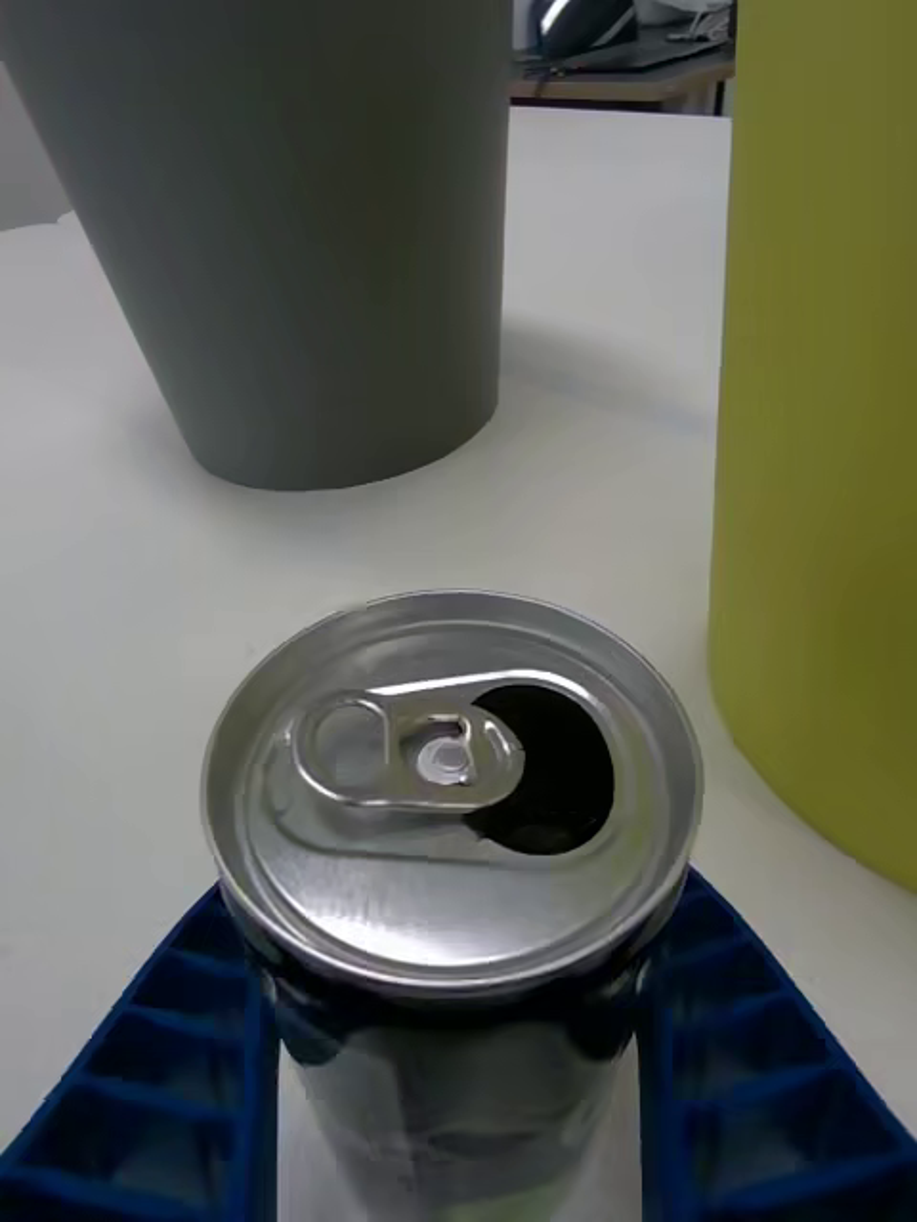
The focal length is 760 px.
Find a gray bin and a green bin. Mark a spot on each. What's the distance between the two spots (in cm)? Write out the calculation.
Gray bin: pixel (285, 230), depth: about 24.9 cm
Green bin: pixel (831, 382), depth: about 12.5 cm
Offset in the image plane: about 14.9 cm
Depth offset = 24.9 - 12.5 = 12.4 cm
Total distance = sqrt(offset in the image plane^2 + depth offset^2) = sqrt(14.9^2 + 12.4^2) = 19.4 cm
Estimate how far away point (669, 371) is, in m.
0.375
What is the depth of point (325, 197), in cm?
24.4
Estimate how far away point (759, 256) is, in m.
0.134
